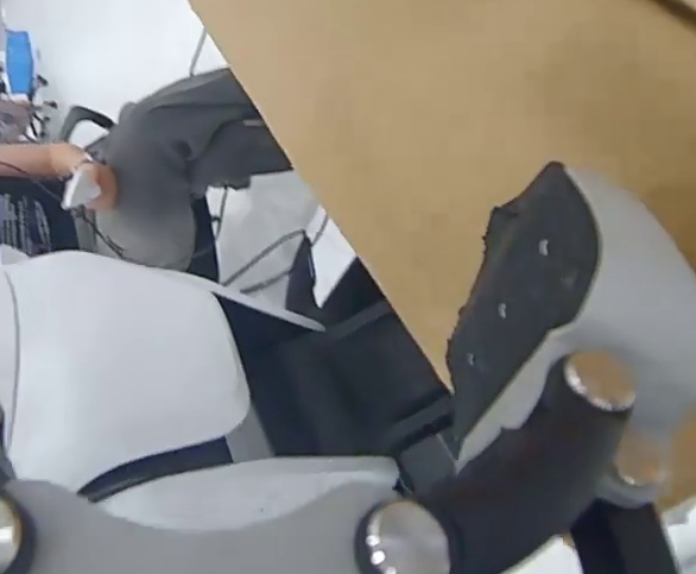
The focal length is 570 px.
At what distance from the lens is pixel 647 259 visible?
0.287 ft

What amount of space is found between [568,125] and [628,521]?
0.085m

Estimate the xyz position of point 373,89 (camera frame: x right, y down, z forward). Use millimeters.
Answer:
(9, -65, 185)

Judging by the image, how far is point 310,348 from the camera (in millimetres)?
833

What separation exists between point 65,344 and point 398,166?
12.51 inches

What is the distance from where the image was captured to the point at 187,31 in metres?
2.049

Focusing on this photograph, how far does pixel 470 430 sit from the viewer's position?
0.311ft

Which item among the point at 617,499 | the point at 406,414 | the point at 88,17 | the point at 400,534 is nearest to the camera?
the point at 400,534

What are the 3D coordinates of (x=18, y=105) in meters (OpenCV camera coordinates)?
(-2.318, -1.228, 3.497)

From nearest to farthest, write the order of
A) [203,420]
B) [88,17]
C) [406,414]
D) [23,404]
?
[23,404], [203,420], [406,414], [88,17]

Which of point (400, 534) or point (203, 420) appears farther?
point (203, 420)

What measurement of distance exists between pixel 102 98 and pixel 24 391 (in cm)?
299.6

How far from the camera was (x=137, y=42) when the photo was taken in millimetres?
2446

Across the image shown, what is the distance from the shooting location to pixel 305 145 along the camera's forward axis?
0.719ft

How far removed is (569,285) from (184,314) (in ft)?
1.414

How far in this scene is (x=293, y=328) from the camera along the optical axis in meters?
0.797

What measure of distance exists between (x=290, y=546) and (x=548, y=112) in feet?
0.382

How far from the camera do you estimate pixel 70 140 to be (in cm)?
120.9

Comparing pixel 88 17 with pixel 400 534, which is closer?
pixel 400 534

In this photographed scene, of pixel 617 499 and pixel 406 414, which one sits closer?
pixel 617 499

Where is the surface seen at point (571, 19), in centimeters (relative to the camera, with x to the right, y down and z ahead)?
(5.3, -6.1, 13.1)

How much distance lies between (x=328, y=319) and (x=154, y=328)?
0.494 meters

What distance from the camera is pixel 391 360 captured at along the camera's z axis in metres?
0.860
